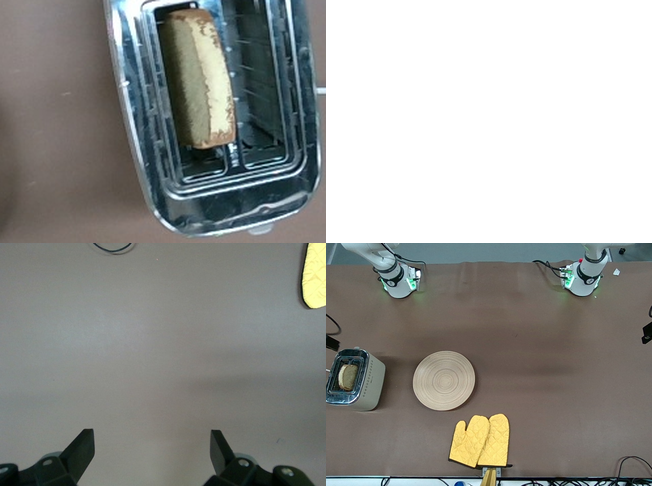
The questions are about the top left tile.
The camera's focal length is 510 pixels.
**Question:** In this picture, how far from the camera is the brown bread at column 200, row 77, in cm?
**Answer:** around 37.7 centimeters

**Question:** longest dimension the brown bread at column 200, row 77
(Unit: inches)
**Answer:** around 4.2 inches

